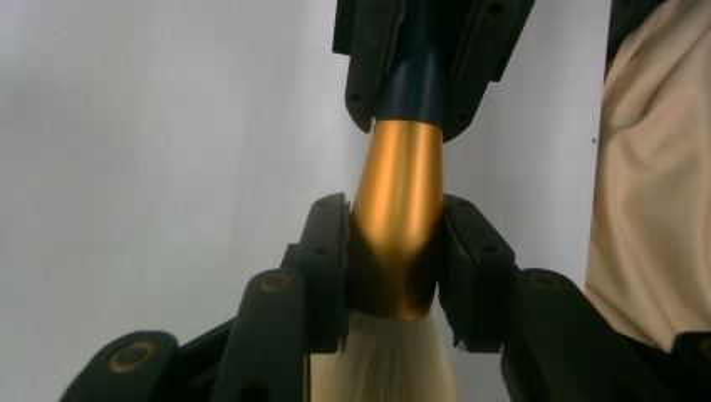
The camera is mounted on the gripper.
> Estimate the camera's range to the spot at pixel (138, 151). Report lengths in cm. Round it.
15 cm.
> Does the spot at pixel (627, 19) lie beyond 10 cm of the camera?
Yep
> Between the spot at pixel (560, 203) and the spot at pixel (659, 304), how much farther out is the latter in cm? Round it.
by 5 cm
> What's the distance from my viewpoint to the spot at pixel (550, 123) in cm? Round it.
The spot at pixel (550, 123) sits about 17 cm away.
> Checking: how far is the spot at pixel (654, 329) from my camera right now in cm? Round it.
It's about 22 cm away.
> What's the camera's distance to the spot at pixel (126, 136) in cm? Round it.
15 cm, roughly.
